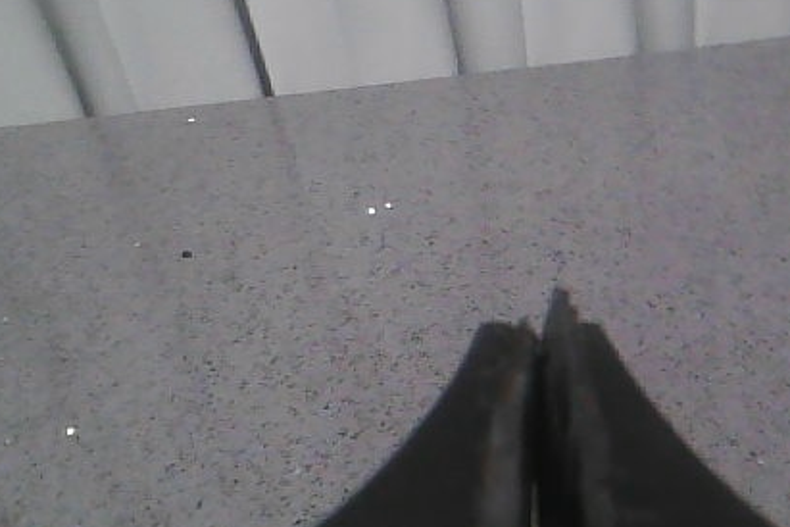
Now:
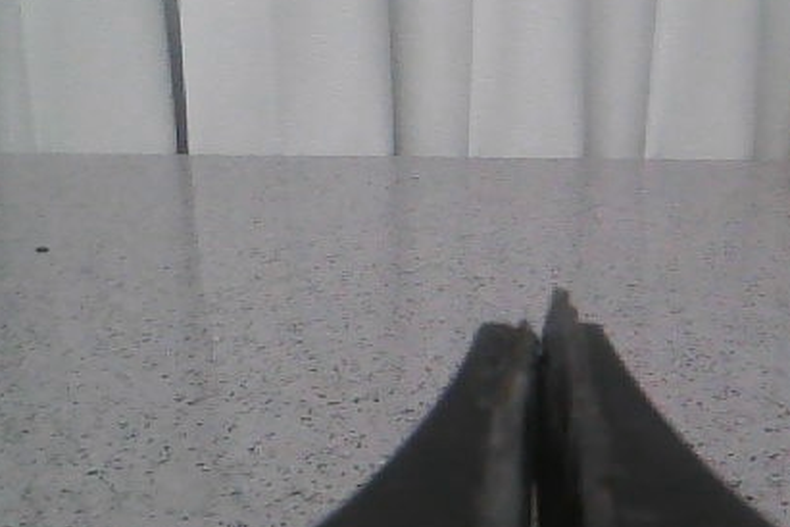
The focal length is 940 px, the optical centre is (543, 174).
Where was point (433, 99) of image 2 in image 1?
[486, 11]
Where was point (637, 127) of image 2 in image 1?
[685, 14]
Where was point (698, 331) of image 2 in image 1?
[755, 308]
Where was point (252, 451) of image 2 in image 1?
hidden
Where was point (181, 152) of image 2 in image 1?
[262, 87]
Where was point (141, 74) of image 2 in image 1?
[211, 25]
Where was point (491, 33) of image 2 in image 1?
out of view
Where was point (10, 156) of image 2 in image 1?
[111, 109]
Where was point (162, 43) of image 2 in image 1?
out of view
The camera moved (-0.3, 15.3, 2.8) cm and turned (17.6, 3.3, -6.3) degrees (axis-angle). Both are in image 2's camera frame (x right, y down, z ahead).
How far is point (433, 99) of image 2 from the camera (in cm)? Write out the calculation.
Match in image 1: (486, 11)
Lens distortion: small
Without the rotation = (486, 11) rotated by (-17.6, -3.3, 6.3) degrees = (434, 293)
Parallax in y = 293 − 99 = 194 px
Pixels from centre = 293 − 174 = 119 px
Depth = (focal length × move down − pixels from centre × move ahead) ÷ parallax = (940 × 15.3 − 119 × 2.8) ÷ 194 = (14382 − 333.2) ÷ 194 = 14048.8 ÷ 194 = 72.4 cm
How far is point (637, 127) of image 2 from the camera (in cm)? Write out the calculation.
Match in image 1: (685, 14)
Lens distortion: small
Without the rotation = (685, 14) rotated by (-17.6, -3.3, 6.3) degrees = (630, 318)
Parallax in y = 318 − 127 = 191 px
Pixels from centre = 318 − 174 = 144 px
Depth = (focal length × move down − pixels from centre × move ahead) ÷ parallax = (940 × 15.3 − 144 × 2.8) ÷ 191 = (14382 − 403.2) ÷ 191 = 13978.8 ÷ 191 = 73.2 cm
